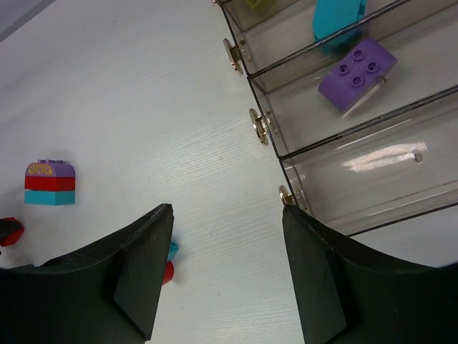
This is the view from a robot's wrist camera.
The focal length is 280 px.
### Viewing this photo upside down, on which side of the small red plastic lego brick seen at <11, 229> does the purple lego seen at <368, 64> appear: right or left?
left

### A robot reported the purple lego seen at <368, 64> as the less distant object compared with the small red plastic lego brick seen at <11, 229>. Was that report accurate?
yes

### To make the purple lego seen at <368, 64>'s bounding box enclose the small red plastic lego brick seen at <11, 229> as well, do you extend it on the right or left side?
left

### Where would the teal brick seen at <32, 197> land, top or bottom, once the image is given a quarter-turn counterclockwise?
bottom

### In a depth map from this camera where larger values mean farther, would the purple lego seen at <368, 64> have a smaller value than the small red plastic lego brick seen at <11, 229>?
yes

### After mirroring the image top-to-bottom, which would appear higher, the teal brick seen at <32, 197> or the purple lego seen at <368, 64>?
the teal brick

